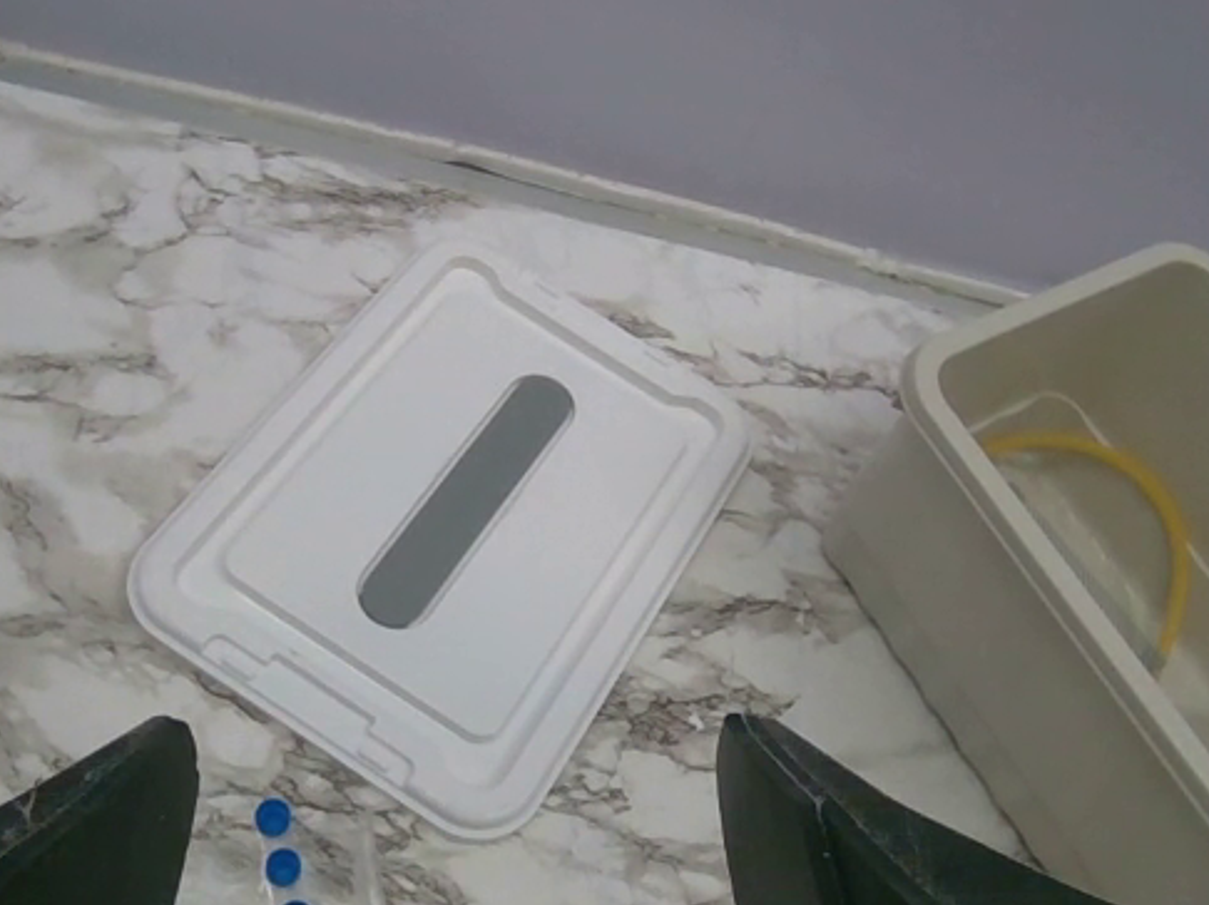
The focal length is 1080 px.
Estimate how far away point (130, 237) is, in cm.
57.6
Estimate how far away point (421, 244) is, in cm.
61.4
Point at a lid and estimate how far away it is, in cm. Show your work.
Position in the image: (406, 573)
Edges: (274, 409), (632, 643)
Span in pixels = √((632 − 274)² + (643 − 409)²) = 428 px
Actual span ≈ 21.1 cm
Distance from the camera = focal length × actual span / span in pixels = 1080 × 21.1 / 428 = 53.2 cm
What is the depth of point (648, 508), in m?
0.56
